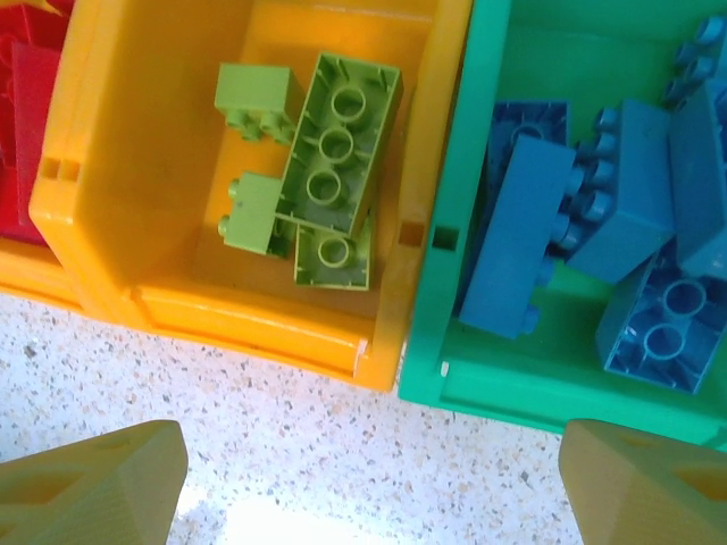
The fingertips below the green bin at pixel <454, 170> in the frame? yes
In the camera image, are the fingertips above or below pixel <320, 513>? above
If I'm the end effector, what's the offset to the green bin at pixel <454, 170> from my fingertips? 0.02 meters right, then 0.04 meters up, then 0.06 meters forward
